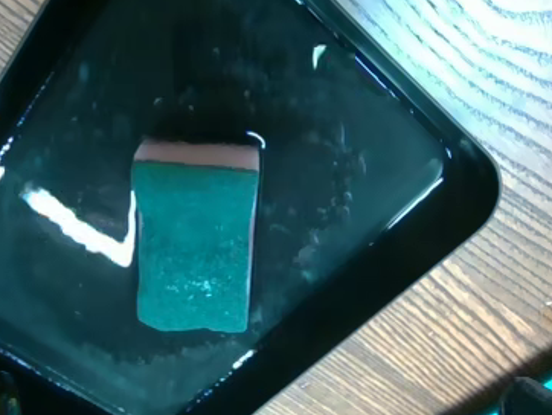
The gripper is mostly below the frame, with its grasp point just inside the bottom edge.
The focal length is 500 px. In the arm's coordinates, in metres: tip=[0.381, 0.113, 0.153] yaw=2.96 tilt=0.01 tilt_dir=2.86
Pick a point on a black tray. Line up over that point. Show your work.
Black tray: pixel (191, 46)
Going straight down, the gripper lands at: (256, 168)
Error right in the image ≈ -0.029 m
Error up in the image ≈ 0.047 m
Image right, in the arm's axes = (cos(yaw), sin(yaw)) = (cos(2.96), sin(2.96)) = (-0.984, 0.181)
Image up, in the arm's axes = (-sin(yaw), cos(yaw)) = (-0.181, -0.984)
Move = error right × image right + error up × image up = -0.029 × (-0.984, 0.181) + 0.047 × (-0.181, -0.984) = (0.020, -0.051) m
Target = tip + move = (0.381, 0.113) + (0.020, -0.051) = (0.401, 0.062) m
Distance to move = √(0.020² + (-0.051)²) = 0.055 m
Lined up before the move (within 0.02 m)? 0.055 ≥ 0.02, so no
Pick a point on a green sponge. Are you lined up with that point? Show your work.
Green sponge: pixel (194, 179)
Going straight down, the gripper lands at: (256, 168)
Error right in the image ≈ -0.027 m
Error up in the image ≈ -0.004 m
Image right, in the arm's axes = (cos(yaw), sin(yaw)) = (cos(2.96), sin(2.96)) = (-0.984, 0.181)
Image up, in the arm's axes = (-sin(yaw), cos(yaw)) = (-0.181, -0.984)
Move = error right × image right + error up × image up = -0.027 × (-0.984, 0.181) + (-0.004) × (-0.181, -0.984) = (0.027, -0.001) m
Target = tip + move = (0.381, 0.113) + (0.027, -0.001) = (0.408, 0.112) m
Distance to move = √(0.027² + (-0.001)²) = 0.027 m
Lined up (within 0.02 m)? 0.027 ≥ 0.02, so no
